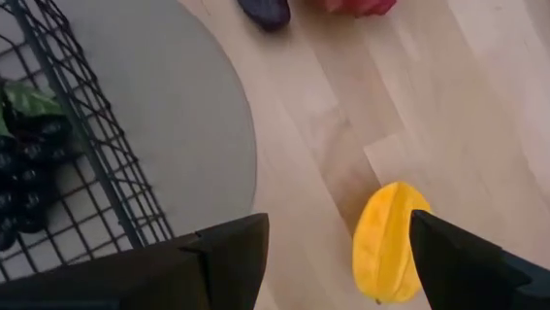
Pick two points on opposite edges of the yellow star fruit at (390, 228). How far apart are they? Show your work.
True size: about 9.9 cm
Edge pixels: (382, 302), (396, 182)
Size in the image = sqrt((396 - 382)^2 + (302 - 182)^2) = 121 px
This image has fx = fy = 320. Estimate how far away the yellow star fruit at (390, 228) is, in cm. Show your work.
Distance = focal length * true size / size in the image = 320 * 9.9 / 121 = 26.2 cm
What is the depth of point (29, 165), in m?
0.248
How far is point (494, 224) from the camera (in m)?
0.309
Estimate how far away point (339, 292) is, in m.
0.304
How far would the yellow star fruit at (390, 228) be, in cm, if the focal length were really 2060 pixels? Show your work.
Distance = focal length * true size / size in the image = 2060 * 9.9 / 121 = 168.5 cm
